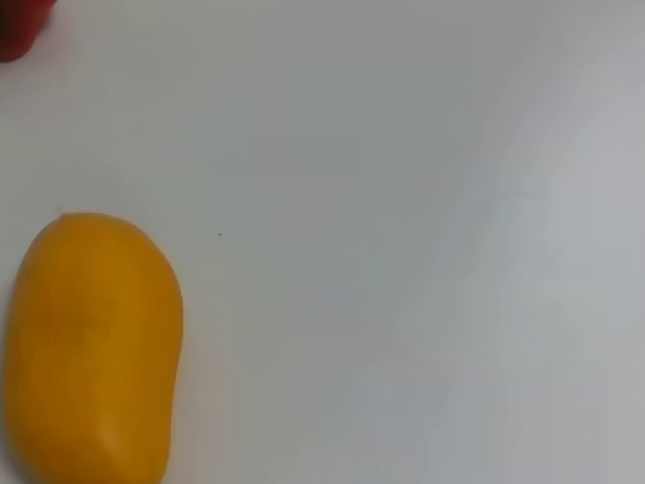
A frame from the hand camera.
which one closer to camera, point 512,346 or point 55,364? I'd say point 55,364.
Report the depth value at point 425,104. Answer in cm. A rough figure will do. Depth: 52 centimeters.
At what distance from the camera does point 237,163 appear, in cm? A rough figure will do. I'd estimate 50 centimeters.
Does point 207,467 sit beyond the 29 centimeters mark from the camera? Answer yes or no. yes
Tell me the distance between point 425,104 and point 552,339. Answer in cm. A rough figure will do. They're about 15 centimeters apart.
